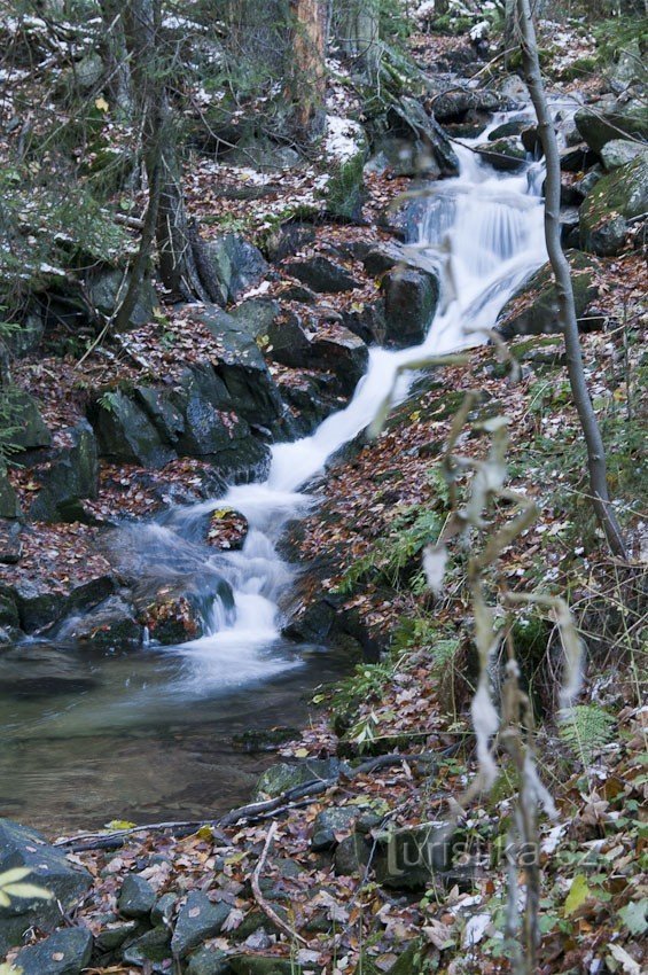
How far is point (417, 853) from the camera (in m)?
3.664
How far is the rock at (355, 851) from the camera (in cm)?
398.8
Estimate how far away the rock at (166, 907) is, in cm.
393.4
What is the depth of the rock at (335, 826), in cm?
423.0
